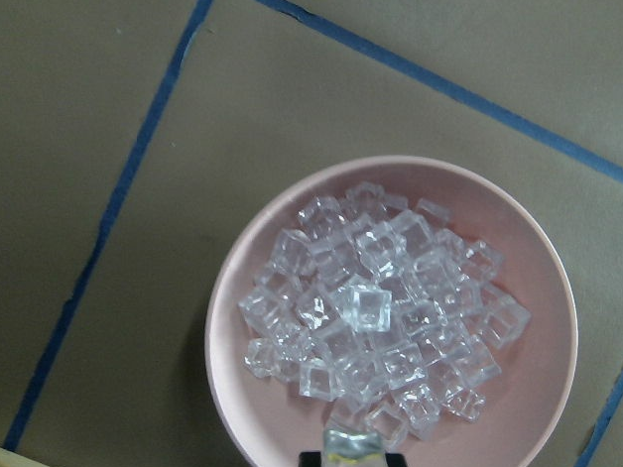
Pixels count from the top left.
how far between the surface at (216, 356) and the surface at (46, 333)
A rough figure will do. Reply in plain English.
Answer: The actual distance between the surface at (216, 356) and the surface at (46, 333) is close to 168 millimeters.
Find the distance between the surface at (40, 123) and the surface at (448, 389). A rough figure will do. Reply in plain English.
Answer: Taking depth into account, the surface at (40, 123) and the surface at (448, 389) are 335 millimeters apart.
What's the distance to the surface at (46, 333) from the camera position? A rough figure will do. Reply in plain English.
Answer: The surface at (46, 333) lies at roughly 338 millimeters from the camera.
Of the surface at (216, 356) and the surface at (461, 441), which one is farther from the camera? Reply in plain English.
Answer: Measured from the camera, the farther of the surface at (461, 441) and the surface at (216, 356) is the surface at (461, 441).
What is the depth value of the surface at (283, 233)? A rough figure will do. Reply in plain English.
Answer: In this image, the depth of the surface at (283, 233) is roughly 289 millimeters.
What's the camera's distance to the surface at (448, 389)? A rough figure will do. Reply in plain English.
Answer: The estimated depth of the surface at (448, 389) from the camera is 295 millimeters.
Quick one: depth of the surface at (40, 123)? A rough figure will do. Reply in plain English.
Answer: The distance from the camera to the surface at (40, 123) comes out to 326 millimeters.
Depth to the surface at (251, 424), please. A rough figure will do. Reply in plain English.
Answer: The z-distance from the camera to the surface at (251, 424) is 278 millimeters.
